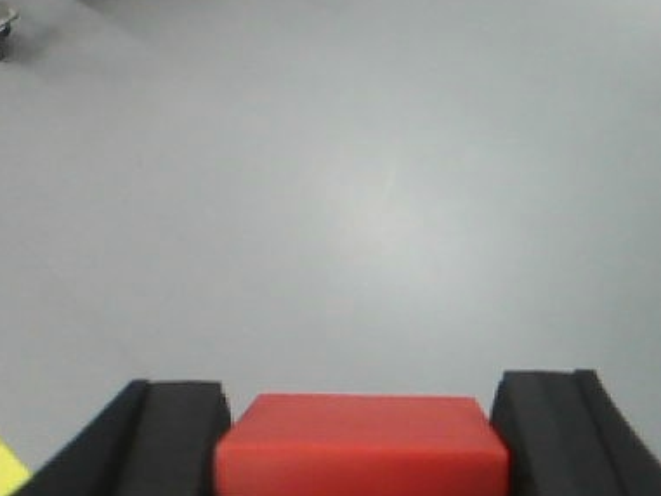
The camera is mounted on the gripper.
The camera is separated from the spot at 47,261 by 138.5 cm.
